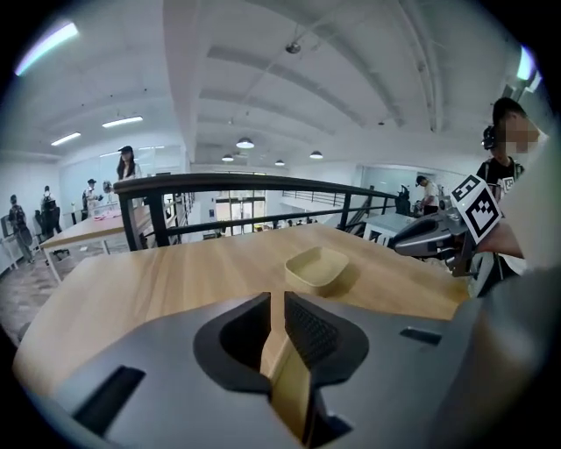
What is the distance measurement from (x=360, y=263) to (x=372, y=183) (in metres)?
5.947

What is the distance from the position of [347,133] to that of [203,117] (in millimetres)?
5176

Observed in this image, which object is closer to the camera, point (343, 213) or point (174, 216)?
point (343, 213)

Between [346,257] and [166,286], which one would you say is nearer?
[166,286]

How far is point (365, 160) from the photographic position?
167.12 inches

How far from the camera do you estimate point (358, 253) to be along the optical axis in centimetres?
44.7

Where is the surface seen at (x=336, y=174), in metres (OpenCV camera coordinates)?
(2.485, -2.338, 5.373)

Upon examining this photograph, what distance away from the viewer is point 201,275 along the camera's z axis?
0.973ft

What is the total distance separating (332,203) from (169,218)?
605.6 cm

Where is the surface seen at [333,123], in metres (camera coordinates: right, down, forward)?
(1.954, -3.777, 3.913)

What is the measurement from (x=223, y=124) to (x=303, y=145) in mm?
3649

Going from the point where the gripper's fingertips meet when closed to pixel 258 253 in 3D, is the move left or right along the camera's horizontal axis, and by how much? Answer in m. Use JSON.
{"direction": "left", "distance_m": 0.078}

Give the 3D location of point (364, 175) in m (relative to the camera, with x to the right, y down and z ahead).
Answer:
(3.561, -2.165, 4.857)

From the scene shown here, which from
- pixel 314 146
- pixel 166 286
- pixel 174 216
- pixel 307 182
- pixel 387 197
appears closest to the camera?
pixel 166 286

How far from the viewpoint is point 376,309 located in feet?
0.701

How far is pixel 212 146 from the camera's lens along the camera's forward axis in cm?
484.2

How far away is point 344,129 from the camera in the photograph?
14.167 ft

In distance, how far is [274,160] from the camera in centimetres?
634.4

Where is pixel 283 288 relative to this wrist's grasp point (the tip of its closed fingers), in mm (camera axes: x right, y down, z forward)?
(1, 85, 176)

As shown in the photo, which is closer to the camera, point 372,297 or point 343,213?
point 372,297

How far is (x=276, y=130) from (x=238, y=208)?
4.076 meters

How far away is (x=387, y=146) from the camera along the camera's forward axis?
3.523 m

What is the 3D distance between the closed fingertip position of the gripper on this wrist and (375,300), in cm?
26.6

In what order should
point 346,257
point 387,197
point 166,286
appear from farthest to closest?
point 387,197, point 346,257, point 166,286

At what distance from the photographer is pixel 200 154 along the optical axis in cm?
469.2

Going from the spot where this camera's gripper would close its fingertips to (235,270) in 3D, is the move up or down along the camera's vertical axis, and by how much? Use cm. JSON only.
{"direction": "down", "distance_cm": 6.2}

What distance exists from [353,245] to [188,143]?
4590 millimetres
